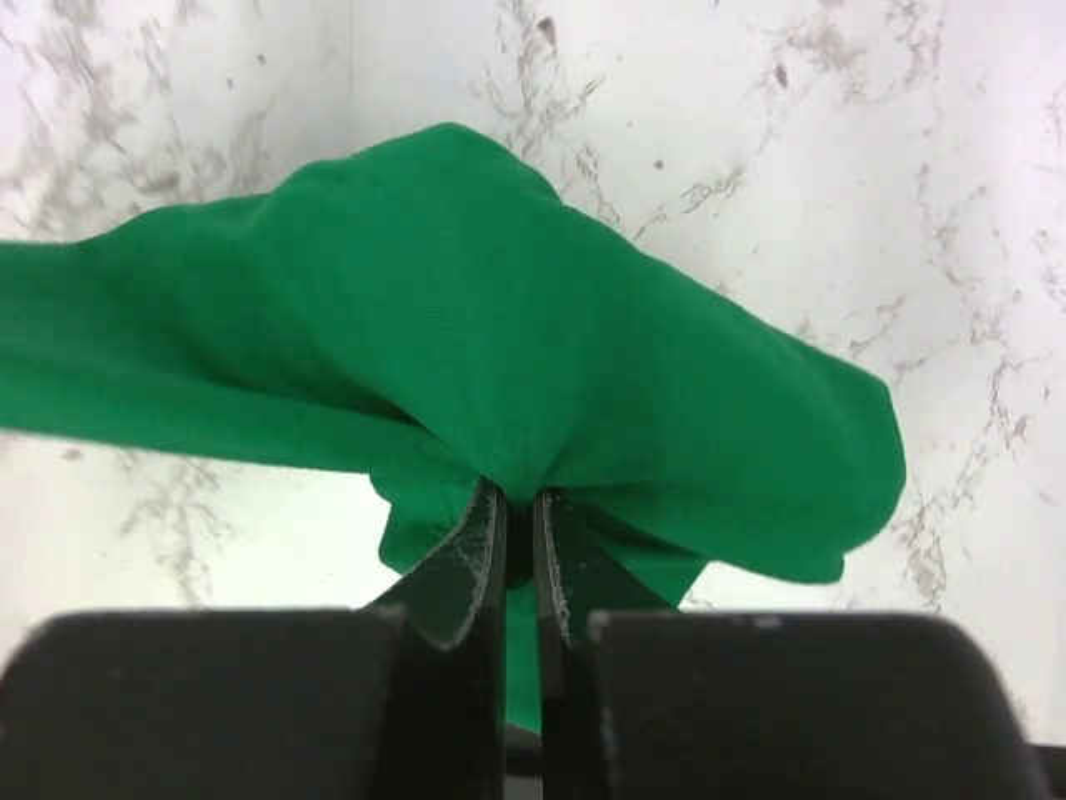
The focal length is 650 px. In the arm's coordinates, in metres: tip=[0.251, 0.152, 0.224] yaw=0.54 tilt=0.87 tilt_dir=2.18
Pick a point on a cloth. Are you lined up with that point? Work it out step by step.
Cloth: pixel (405, 317)
Where the gripper would land if it went straight down: (521, 492)
Error right in the image ≈ -0.025 m
Error up in the image ≈ 0.040 m
Image right, in the arm's axes = (cos(yaw), sin(yaw)) = (cos(0.54), sin(0.54)) = (0.858, 0.514)
Image up, in the arm's axes = (-sin(yaw), cos(yaw)) = (-0.514, 0.858)
Move = error right × image right + error up × image up = -0.025 × (0.858, 0.514) + 0.040 × (-0.514, 0.858) = (-0.042, 0.021) m
Target = tip + move = (0.251, 0.152) + (-0.042, 0.021) = (0.209, 0.173) m
Distance to move = √((-0.042)² + 0.021²) = 0.047 m
Lined up (within 0.02 m)? 0.047 ≥ 0.02, so no
